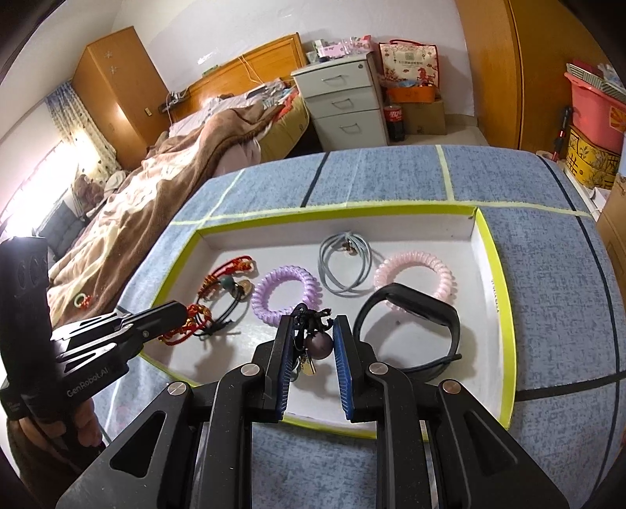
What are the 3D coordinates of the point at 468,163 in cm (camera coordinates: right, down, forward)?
(18.0, -11.5, 21.7)

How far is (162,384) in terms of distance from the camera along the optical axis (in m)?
0.172

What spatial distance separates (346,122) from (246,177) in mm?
1022

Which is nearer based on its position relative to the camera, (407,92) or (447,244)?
(447,244)

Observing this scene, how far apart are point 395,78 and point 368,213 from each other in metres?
1.418

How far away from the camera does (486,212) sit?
17.2cm

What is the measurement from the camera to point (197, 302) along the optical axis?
208 millimetres

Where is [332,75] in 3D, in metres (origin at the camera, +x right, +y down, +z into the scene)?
(0.102, -0.911, 0.907)

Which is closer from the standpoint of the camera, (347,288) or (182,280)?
(347,288)

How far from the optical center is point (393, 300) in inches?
5.29

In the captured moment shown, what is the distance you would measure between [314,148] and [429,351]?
1419 millimetres

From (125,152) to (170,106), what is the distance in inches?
28.52

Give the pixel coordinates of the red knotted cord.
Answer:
(184, 327)

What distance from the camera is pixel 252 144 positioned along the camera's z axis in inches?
33.21

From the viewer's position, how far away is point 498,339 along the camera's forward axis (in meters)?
0.100

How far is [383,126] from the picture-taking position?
1.101m

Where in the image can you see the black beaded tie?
(318, 340)

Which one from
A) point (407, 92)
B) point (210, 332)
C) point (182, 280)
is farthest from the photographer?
point (407, 92)

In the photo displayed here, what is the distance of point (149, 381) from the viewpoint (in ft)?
0.584
